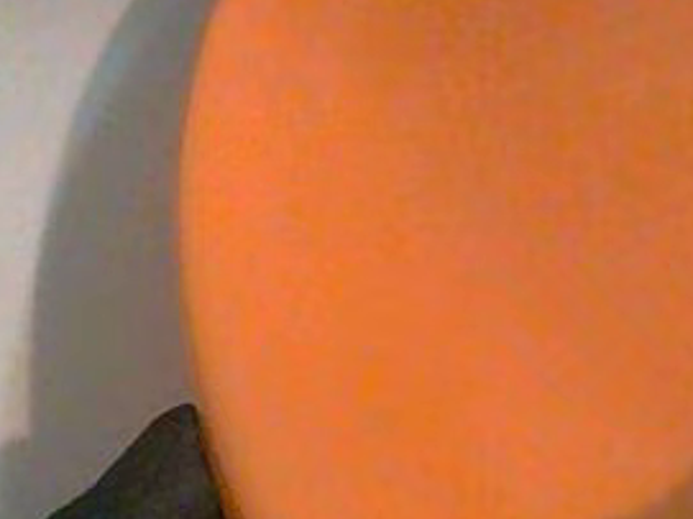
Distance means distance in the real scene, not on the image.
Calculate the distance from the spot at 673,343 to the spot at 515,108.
3.5 centimetres
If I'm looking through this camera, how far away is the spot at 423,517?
8.3 centimetres
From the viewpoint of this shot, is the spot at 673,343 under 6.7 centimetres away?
nope
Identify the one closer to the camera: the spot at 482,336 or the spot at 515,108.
the spot at 482,336
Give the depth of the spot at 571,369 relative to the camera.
10.1 centimetres
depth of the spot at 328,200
10.6 centimetres
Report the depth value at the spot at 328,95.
11.5 centimetres
